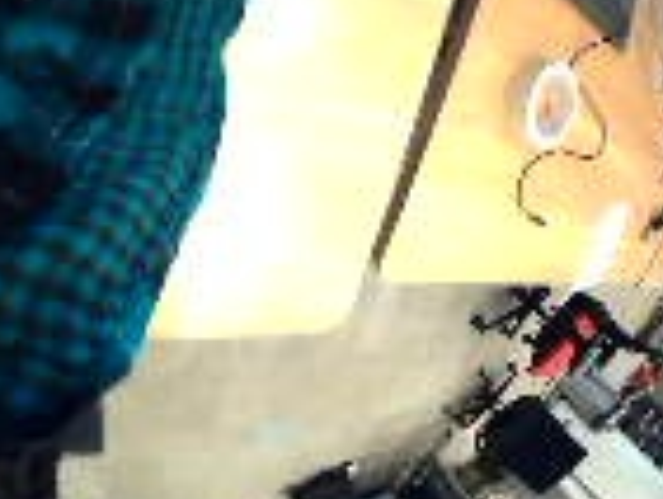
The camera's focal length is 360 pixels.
Roughly how far is the spot at (218,181) from the spot at (514,247) in the actual scene? Around 48.1 cm
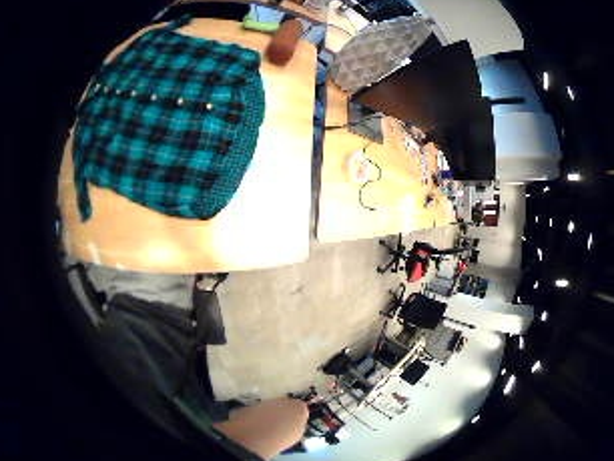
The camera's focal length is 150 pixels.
Roughly how far is the spot at (362,179) from the spot at (324,93) in the actual scene? Around 37.4 cm
